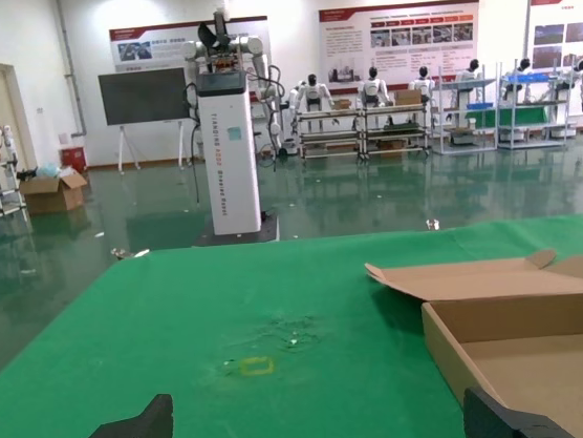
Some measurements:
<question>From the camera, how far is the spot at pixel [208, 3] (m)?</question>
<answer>6.259 m</answer>
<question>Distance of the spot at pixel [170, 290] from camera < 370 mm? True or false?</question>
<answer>false</answer>
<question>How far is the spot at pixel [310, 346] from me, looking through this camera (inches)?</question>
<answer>20.7 in</answer>
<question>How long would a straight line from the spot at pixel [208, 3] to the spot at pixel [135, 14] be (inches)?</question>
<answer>44.2 in</answer>
